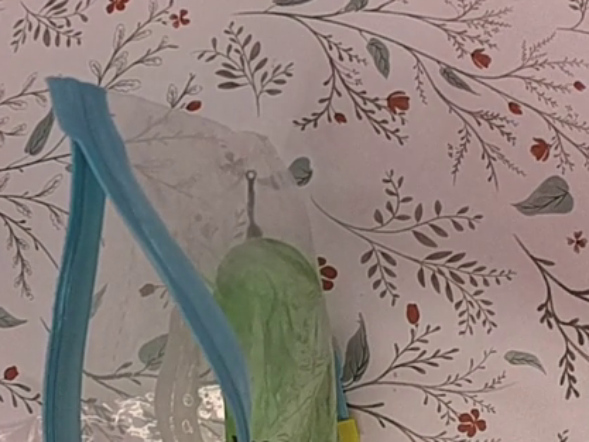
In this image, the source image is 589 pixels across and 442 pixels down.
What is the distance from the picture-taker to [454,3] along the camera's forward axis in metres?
0.236

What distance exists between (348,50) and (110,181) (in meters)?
0.180

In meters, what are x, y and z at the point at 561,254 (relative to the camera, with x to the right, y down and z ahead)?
(0.133, 0.017, 0.215)

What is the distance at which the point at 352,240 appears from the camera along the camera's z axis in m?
0.225

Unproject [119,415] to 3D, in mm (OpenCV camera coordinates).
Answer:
(-85, 98, 216)

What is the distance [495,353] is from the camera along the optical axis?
212 mm

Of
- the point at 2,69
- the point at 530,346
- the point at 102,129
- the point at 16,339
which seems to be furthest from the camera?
the point at 2,69

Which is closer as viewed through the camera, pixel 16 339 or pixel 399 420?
pixel 399 420

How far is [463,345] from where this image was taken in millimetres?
213

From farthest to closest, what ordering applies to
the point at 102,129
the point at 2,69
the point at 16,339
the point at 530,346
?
the point at 2,69 → the point at 16,339 → the point at 530,346 → the point at 102,129

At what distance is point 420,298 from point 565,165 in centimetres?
10.2

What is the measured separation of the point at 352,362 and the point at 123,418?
116 millimetres

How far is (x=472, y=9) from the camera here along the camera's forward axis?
235 mm

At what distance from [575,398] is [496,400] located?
45mm

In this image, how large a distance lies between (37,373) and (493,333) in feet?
0.776

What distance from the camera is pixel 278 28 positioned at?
242 mm

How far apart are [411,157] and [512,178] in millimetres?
52

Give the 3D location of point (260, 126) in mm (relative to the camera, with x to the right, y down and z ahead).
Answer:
(-16, -47, 235)

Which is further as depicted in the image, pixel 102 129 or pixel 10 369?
pixel 10 369

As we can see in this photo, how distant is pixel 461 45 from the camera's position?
23.3 centimetres

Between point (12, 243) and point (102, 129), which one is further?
point (12, 243)

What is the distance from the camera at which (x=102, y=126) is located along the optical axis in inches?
3.46

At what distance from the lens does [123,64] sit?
0.812ft
